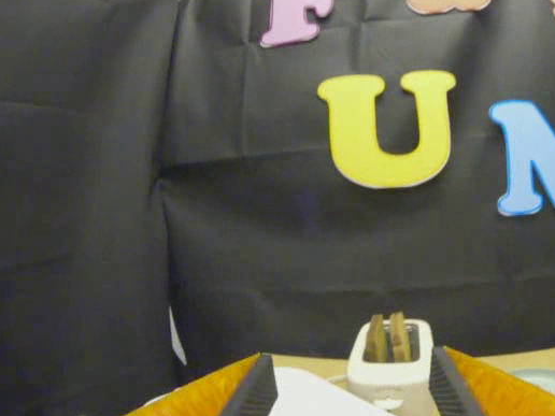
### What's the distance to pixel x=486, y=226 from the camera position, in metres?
0.720 m.

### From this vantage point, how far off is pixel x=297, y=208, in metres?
0.917 m.

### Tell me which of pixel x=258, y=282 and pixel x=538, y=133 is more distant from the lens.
Pixel x=258, y=282.

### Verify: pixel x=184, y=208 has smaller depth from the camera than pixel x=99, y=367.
No.

